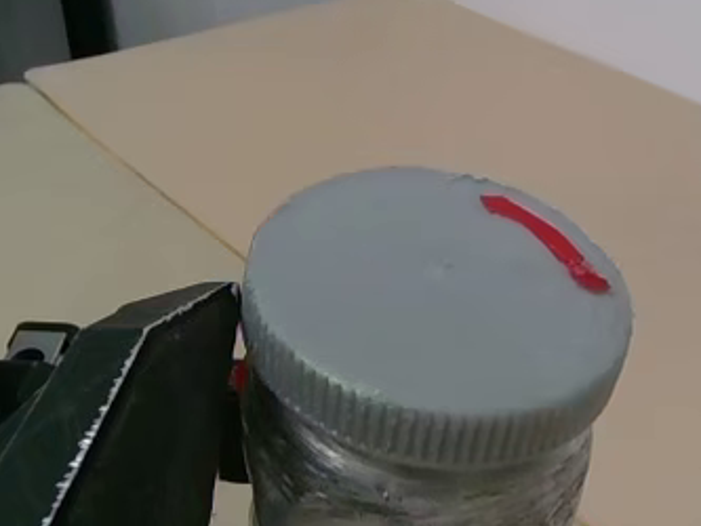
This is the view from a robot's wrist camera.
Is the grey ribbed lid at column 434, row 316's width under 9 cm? Yes
